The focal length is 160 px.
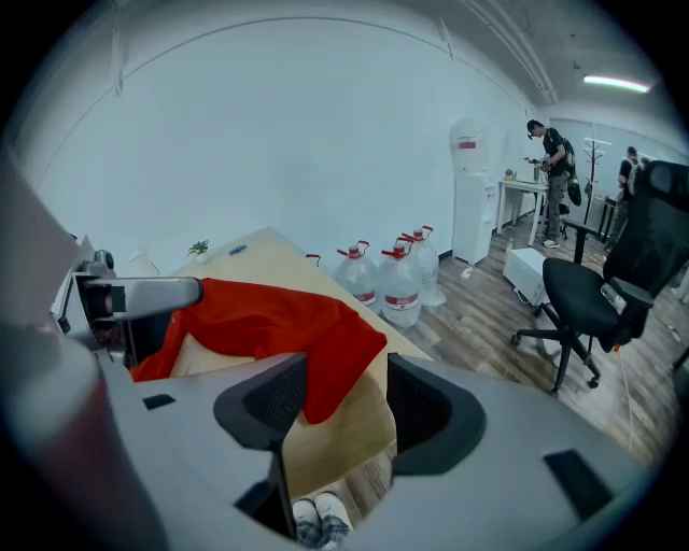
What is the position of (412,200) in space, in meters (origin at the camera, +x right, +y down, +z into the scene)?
(0.512, -0.570, 1.127)

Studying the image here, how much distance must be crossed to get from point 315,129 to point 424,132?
82.0cm

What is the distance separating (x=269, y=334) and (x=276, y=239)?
1.609 feet

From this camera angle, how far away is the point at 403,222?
117.7 cm

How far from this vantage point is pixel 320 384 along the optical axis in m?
0.123

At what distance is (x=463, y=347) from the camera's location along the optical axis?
2.547 feet

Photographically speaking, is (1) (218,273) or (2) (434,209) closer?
(1) (218,273)

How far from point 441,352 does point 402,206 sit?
1008mm

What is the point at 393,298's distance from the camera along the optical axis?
910 millimetres

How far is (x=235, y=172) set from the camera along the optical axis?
0.674m

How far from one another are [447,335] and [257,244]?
110.6 centimetres

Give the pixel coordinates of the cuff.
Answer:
[334, 354]

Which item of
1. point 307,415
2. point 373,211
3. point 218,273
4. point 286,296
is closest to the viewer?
point 307,415

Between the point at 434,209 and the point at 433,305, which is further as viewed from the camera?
the point at 434,209

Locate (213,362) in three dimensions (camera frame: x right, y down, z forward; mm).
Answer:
(-155, 102, 148)

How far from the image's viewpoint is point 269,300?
211 mm

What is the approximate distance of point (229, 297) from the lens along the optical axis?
238 millimetres

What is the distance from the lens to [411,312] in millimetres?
954
